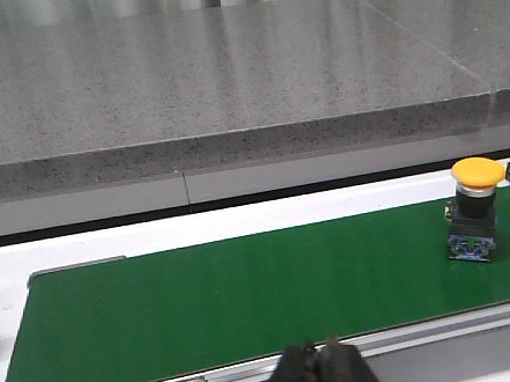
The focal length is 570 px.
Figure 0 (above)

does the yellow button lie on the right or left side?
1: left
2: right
2
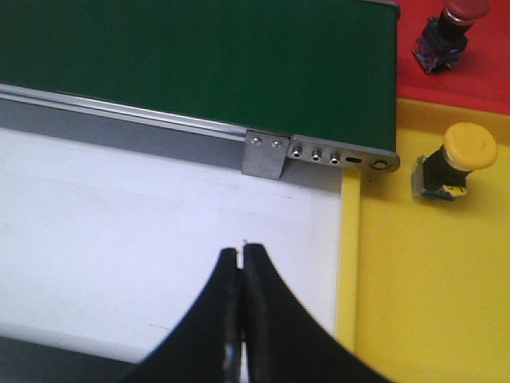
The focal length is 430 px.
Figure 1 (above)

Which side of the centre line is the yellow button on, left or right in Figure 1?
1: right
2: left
1
